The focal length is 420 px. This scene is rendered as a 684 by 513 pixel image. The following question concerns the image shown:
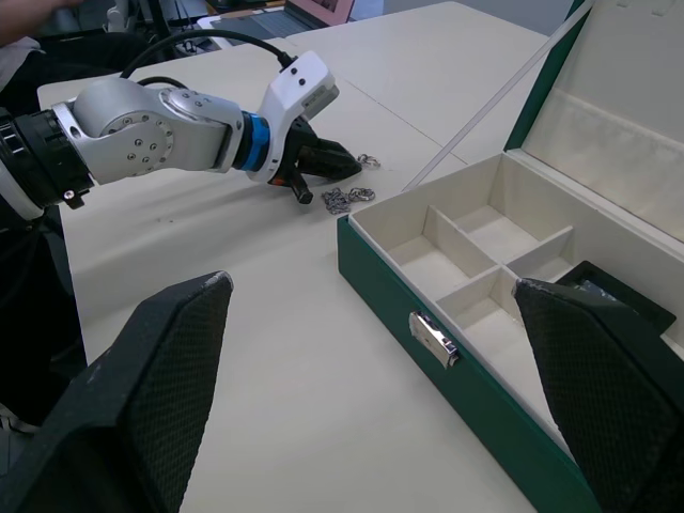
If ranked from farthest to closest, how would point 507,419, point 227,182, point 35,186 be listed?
point 227,182, point 35,186, point 507,419

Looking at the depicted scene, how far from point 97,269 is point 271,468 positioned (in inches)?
8.98

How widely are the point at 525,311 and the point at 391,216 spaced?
0.755 ft

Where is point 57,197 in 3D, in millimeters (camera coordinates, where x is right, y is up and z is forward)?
(-194, 40, 282)

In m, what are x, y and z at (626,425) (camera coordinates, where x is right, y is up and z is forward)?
(0.046, -0.027, 0.066)

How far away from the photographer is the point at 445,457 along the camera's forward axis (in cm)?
23.9

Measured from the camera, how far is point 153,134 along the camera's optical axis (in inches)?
11.69

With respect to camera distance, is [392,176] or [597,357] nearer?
[597,357]

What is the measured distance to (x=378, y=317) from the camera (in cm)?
30.5

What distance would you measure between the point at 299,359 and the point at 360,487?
89 mm

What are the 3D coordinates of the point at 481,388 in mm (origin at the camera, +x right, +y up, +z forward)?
(75, -71, 220)

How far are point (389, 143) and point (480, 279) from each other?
24.4 centimetres

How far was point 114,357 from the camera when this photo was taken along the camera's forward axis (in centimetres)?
6.2

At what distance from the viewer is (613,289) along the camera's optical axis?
0.974ft

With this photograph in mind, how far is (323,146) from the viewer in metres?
0.394

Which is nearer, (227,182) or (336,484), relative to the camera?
(336,484)

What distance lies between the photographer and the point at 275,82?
36.1cm

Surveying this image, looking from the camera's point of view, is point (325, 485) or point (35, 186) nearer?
point (325, 485)

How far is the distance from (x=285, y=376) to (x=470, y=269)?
0.160 meters

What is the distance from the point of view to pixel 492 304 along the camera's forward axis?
30.6cm

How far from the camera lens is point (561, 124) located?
331 millimetres

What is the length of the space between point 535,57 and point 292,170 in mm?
217

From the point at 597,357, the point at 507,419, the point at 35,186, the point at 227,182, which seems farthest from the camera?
the point at 227,182
